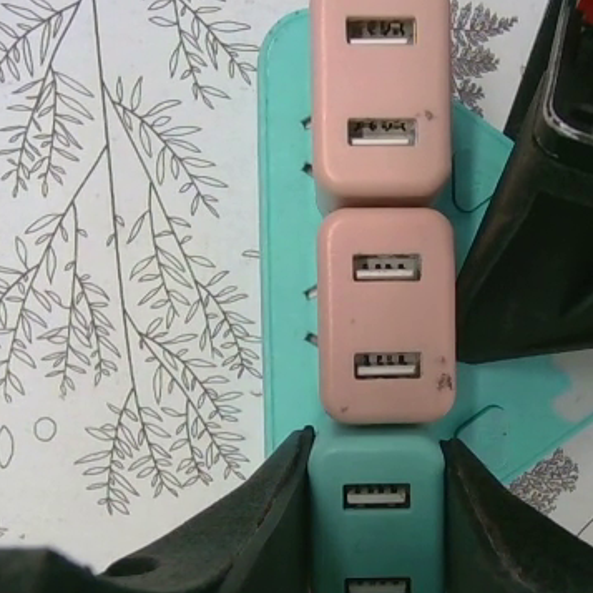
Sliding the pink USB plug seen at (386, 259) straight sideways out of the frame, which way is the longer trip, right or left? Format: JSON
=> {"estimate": "left"}
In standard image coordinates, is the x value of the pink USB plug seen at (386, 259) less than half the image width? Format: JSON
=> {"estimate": "no"}
